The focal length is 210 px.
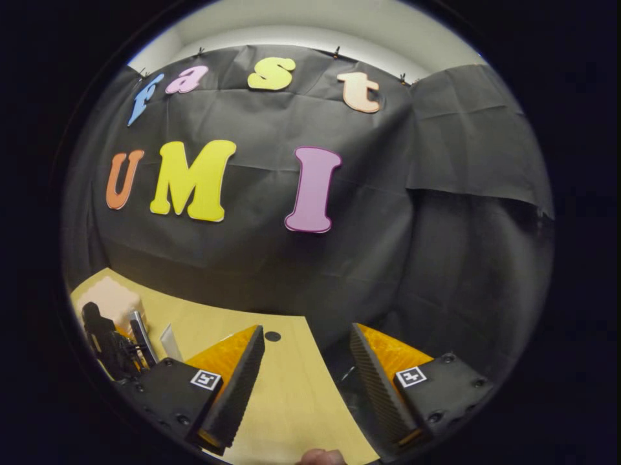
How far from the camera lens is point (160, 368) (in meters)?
0.054

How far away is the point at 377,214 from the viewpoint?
826mm

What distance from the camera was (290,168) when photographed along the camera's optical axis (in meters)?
0.722

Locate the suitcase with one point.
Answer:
(110, 298)

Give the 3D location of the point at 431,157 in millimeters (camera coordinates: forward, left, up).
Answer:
(733, -501, 368)

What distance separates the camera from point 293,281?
787 millimetres

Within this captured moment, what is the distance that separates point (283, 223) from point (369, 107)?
2.212 feet

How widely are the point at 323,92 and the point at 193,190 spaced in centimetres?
67.4

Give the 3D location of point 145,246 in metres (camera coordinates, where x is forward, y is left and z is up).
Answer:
(0.652, 0.648, -0.043)

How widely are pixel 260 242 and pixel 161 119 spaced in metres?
0.757

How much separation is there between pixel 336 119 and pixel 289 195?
399 mm

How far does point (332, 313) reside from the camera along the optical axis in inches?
32.92

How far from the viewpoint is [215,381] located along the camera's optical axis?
2.21 inches

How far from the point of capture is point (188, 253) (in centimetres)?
70.3

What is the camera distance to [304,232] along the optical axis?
770mm

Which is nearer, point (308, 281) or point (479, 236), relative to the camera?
point (479, 236)

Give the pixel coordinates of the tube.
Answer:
(170, 341)

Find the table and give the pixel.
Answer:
(288,401)
